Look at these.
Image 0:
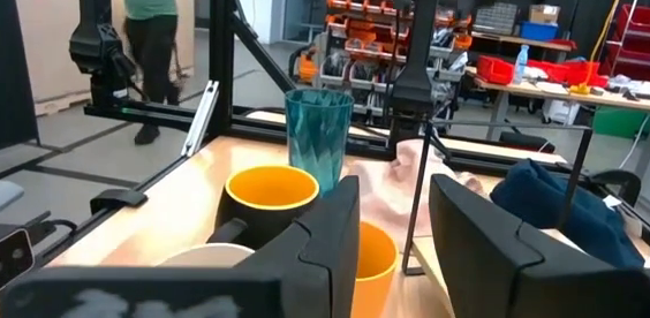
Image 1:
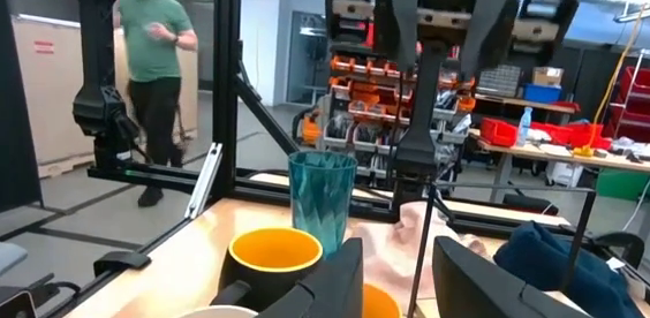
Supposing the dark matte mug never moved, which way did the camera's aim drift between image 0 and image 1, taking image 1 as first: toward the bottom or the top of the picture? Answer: the bottom
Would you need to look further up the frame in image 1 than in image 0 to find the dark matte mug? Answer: no
